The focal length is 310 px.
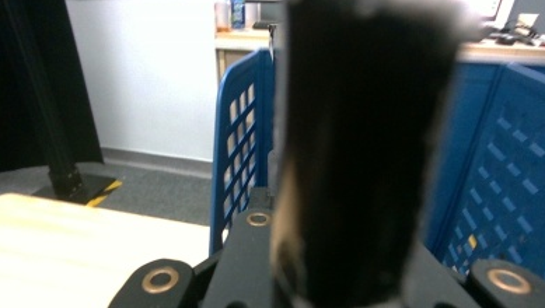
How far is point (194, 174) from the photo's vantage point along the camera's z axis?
5.521ft

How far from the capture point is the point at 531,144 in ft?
0.528

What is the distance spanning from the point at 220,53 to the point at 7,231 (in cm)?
110.3

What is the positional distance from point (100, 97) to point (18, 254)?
1396 mm

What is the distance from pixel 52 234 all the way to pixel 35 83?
112.4 centimetres

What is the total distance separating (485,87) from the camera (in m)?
0.206

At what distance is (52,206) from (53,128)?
1090 mm

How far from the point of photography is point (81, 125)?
143.4 cm

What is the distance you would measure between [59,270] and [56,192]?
1.379m

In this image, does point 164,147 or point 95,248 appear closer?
point 95,248

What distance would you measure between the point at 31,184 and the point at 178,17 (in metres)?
1.134

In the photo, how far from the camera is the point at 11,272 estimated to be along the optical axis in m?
0.374

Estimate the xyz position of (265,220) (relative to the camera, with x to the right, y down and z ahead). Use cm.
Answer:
(-0.2, 1.6, 7.4)

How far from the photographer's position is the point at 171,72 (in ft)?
4.753

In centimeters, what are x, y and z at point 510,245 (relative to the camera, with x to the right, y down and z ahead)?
(13.3, 5.1, 16.9)

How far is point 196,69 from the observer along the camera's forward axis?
1.417m

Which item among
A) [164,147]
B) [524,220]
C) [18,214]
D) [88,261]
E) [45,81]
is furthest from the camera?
[164,147]

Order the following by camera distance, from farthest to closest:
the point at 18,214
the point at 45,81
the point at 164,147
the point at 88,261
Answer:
the point at 164,147 > the point at 45,81 > the point at 18,214 > the point at 88,261

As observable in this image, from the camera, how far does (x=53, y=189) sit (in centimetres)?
150.7

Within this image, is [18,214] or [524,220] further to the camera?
[18,214]

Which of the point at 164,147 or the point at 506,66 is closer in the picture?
the point at 506,66

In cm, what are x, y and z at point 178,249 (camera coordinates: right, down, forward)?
(-12.6, 12.9, 41.0)

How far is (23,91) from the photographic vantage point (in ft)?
4.124
